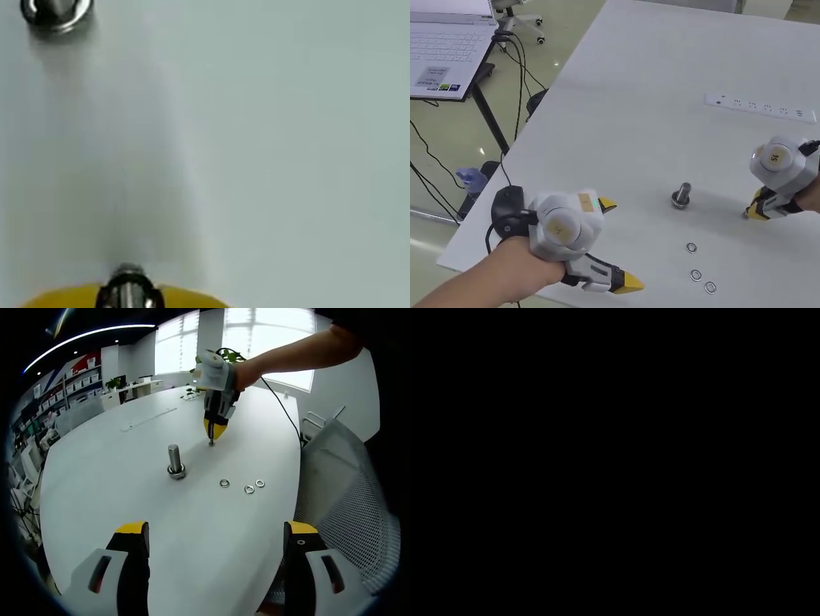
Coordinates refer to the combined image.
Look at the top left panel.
Question: Say which is more distant from the camera: the spot at <211, 77> or the spot at <65, 234>.
Answer: spot at <211, 77>

Question: how far away is the spot at <65, 234> from the spot at <275, 134>
Give it in inches.
Answer: 4.4

Question: Which is closer: the spot at <129, 249>, the spot at <344, 261>?
Answer: spot at <129, 249>

Question: How far back from the lens is the spot at <316, 183>, in inches?
Answer: 6.7

